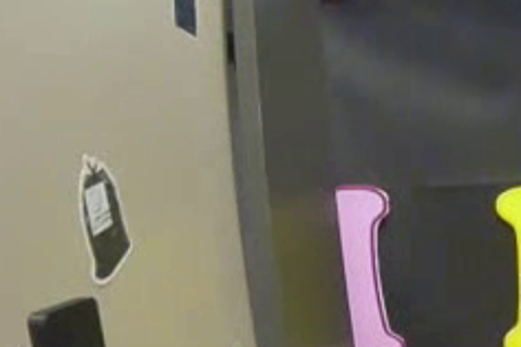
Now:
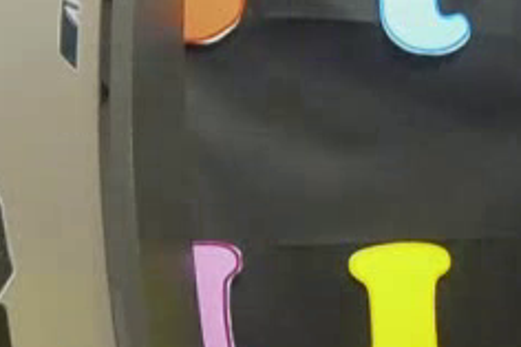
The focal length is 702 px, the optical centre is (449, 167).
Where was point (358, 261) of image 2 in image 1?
[506, 202]
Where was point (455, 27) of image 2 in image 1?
out of view
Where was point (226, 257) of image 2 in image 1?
[372, 200]
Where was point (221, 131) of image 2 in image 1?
[363, 76]
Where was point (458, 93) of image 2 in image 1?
out of view
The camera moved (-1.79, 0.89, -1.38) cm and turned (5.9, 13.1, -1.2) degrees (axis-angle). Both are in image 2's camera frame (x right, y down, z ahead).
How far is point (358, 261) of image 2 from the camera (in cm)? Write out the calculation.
Match in image 1: (506, 202)
Lens distortion: too large to triangulate
Depth: about 106.7 cm
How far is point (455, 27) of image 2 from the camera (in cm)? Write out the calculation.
Match in image 1: out of view, so can't triangulate
Depth: about 118.7 cm
